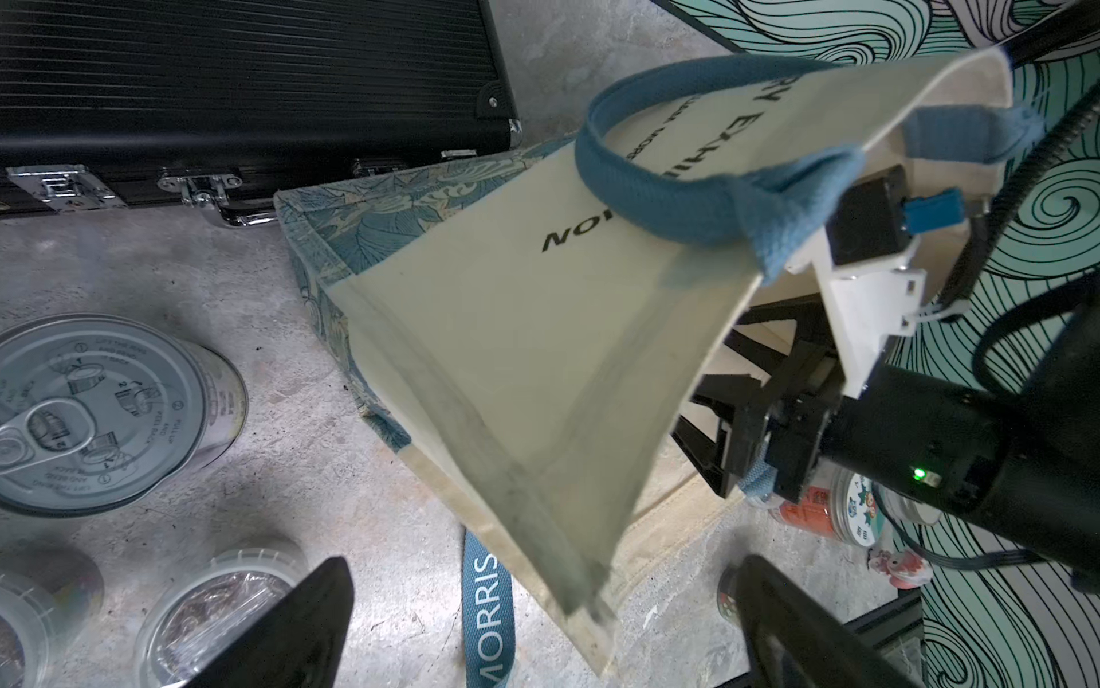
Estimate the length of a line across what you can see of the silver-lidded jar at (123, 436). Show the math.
Real span ≈ 7.0 cm
Edges: (123, 319), (123, 504)
Span in pixels = 504 - 319 = 185 px
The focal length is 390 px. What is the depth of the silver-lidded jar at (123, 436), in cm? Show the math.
Depth = focal length × real span / span in pixels = 390 × 7.0 / 185 = 14.8 cm
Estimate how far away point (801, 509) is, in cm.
41.8
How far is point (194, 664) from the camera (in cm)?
17.4
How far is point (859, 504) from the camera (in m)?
0.39
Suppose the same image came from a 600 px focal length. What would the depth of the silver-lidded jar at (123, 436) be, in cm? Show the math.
Depth = focal length × real span / span in pixels = 600 × 7.0 / 185 = 22.7 cm
